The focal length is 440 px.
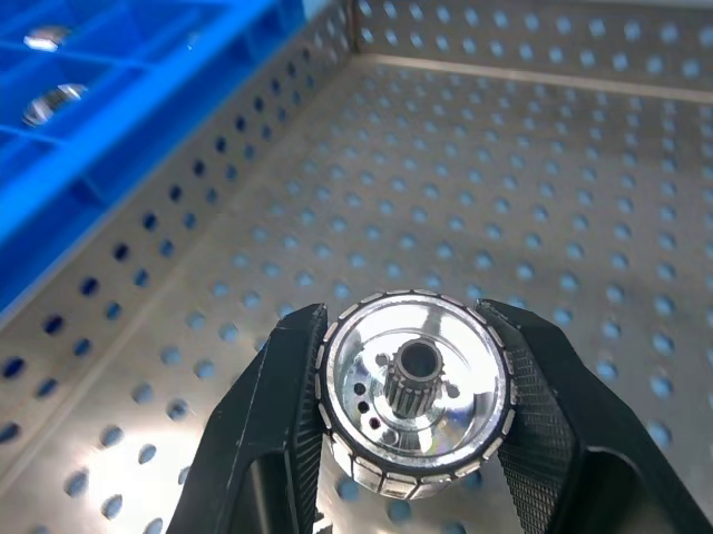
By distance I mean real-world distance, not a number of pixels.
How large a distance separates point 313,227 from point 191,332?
77mm

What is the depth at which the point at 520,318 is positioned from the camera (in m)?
0.089

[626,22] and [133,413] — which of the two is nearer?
[133,413]

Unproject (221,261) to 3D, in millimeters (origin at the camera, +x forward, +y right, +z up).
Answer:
(214, -64, 3)

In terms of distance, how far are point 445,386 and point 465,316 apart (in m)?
0.015

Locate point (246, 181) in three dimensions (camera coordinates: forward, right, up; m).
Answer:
(0.247, -0.059, 0.048)

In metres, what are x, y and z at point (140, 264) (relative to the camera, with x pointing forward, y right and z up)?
(0.198, -0.096, 0.001)

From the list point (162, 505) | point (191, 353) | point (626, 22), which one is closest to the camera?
point (162, 505)

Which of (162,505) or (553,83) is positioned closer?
(162,505)

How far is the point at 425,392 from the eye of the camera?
0.078 meters

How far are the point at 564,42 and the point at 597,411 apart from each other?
26.3 centimetres

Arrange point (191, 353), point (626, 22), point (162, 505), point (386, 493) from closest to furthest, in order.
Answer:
1. point (386, 493)
2. point (162, 505)
3. point (191, 353)
4. point (626, 22)

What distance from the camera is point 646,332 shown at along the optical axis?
0.557 ft

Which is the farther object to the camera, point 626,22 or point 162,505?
point 626,22

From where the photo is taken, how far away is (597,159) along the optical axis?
229mm

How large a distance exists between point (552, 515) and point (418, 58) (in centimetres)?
29.4

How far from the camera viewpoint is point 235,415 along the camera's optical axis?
0.067 metres

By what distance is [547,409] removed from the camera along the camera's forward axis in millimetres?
68

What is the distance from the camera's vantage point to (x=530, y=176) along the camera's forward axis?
22.8 cm

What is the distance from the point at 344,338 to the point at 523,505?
44mm

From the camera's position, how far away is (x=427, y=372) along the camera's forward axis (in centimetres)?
7.9

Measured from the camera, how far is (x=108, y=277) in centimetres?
18.5

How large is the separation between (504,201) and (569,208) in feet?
0.101
